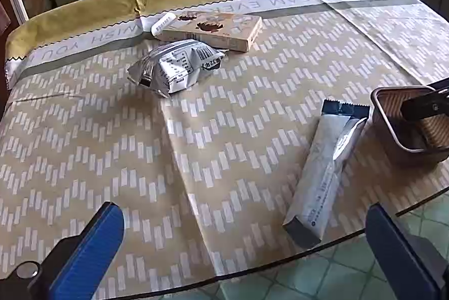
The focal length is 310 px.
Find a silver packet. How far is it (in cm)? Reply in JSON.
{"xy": [170, 67], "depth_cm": 25.7}
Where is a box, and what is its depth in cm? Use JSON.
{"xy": [217, 29], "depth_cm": 32.2}
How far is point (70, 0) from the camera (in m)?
1.465
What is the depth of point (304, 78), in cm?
28.4
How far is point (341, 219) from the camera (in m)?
0.186
